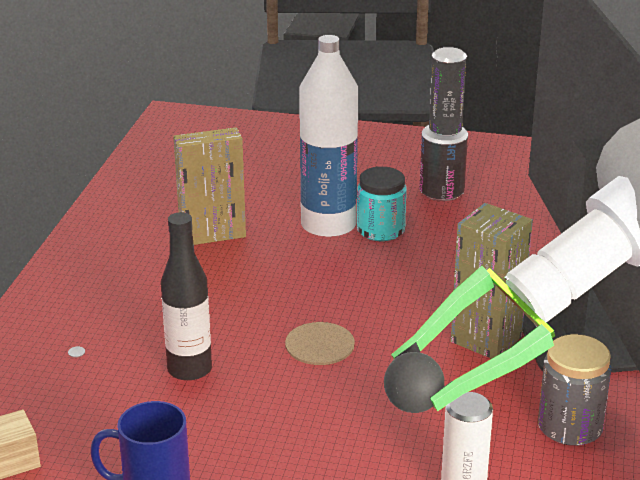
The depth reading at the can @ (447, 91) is 2.07 m.
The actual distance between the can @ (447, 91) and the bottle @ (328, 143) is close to 0.22 m.
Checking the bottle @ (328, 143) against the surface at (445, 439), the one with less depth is the surface at (445, 439).
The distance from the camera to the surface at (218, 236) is 2.05 m.
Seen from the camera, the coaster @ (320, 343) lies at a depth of 1.82 m.
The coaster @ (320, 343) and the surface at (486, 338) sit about 0.23 m from each other.
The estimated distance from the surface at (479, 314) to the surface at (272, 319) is 0.30 m.
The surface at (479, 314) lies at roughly 1.78 m from the camera.
